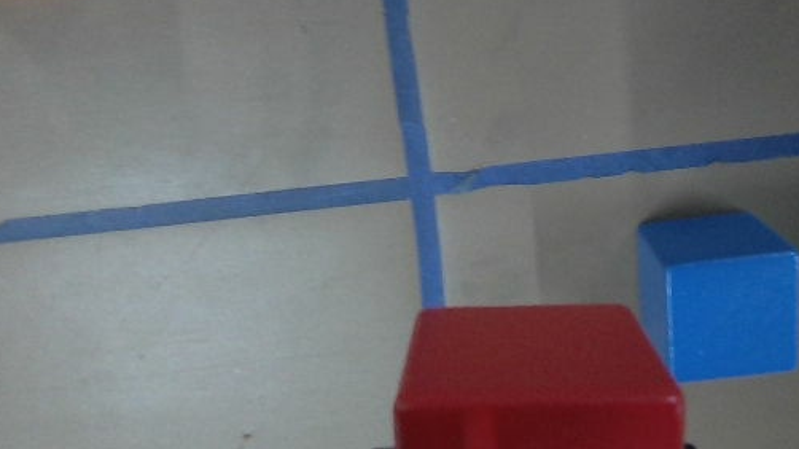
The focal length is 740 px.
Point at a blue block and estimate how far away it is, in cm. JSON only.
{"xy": [718, 276], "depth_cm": 26.6}
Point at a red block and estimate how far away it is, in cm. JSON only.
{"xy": [541, 414], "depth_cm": 13.3}
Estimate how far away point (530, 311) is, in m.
0.17
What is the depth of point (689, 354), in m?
0.28
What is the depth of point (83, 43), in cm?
28.6
